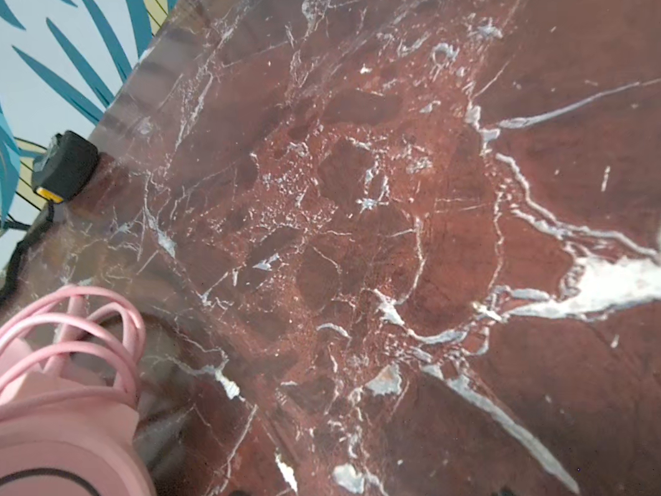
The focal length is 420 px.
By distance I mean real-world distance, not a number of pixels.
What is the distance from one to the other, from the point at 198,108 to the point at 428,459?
311 mm

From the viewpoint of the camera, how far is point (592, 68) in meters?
0.147

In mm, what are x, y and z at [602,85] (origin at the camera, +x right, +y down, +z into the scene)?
(96, -53, 142)

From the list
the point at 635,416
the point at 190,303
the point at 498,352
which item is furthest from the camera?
the point at 190,303

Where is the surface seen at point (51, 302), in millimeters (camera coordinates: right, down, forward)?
(-134, 25, 216)

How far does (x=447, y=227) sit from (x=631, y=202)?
5.9 centimetres

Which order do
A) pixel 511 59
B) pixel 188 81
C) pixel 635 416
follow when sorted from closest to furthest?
pixel 635 416, pixel 511 59, pixel 188 81

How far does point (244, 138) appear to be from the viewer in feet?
0.933

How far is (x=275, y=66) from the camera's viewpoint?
0.302m

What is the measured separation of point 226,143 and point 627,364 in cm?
26.2

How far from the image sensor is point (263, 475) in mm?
159

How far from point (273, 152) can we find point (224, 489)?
0.550 feet

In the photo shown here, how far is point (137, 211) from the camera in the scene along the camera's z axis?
1.103ft

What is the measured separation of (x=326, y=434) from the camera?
15.0cm

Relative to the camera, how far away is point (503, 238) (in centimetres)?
14.0

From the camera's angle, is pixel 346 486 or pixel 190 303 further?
pixel 190 303

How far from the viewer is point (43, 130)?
0.543 meters

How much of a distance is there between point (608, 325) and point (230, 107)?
28.0 centimetres

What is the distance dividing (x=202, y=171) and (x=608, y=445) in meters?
0.272

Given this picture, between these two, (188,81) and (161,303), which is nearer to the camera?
(161,303)

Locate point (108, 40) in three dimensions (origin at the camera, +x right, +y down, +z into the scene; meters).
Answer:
(-0.274, -0.240, 0.564)

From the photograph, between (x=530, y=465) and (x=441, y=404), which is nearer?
(x=530, y=465)

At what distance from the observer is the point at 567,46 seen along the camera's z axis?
158 millimetres
